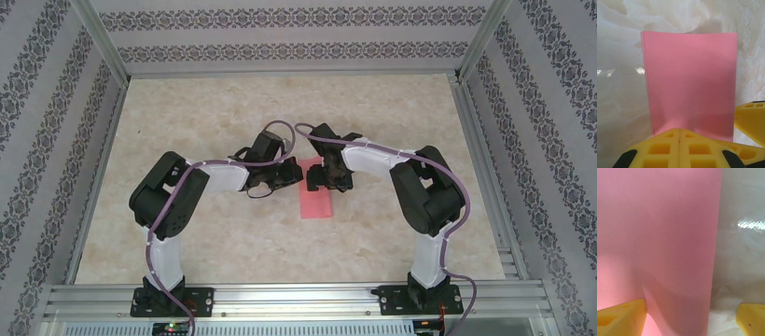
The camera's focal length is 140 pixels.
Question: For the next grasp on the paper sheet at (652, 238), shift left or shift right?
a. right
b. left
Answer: b

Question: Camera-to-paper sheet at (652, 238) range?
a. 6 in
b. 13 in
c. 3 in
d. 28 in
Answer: c

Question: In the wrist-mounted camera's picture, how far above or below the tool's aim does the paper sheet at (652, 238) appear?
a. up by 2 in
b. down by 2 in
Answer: a

